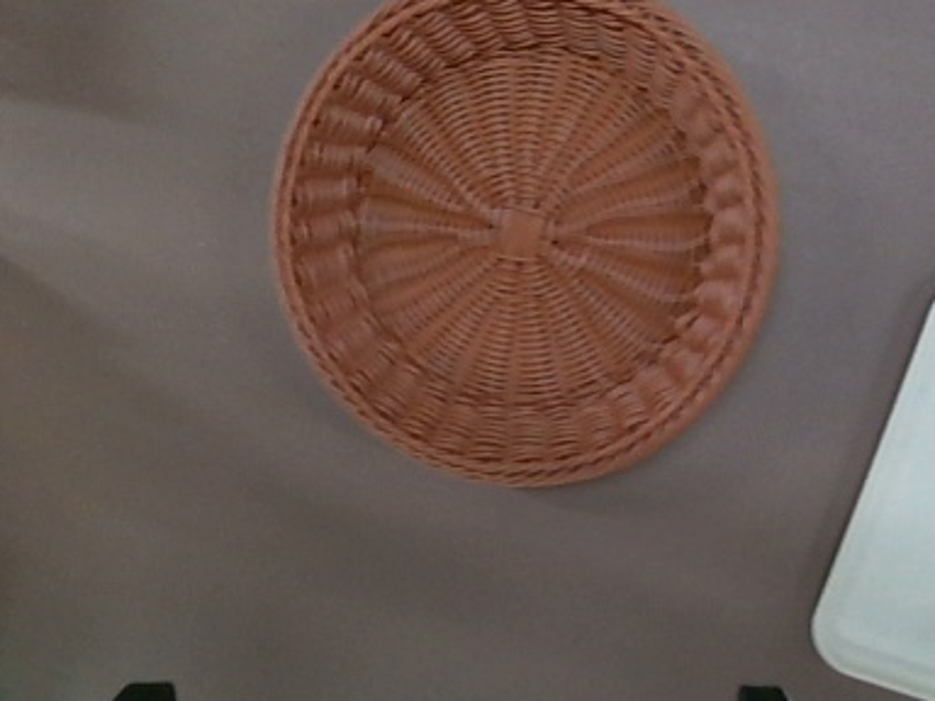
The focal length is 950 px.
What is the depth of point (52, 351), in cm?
65.8
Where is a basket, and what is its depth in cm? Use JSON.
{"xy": [524, 200], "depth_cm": 57.2}
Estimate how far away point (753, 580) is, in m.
0.604
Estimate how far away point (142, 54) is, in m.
0.611
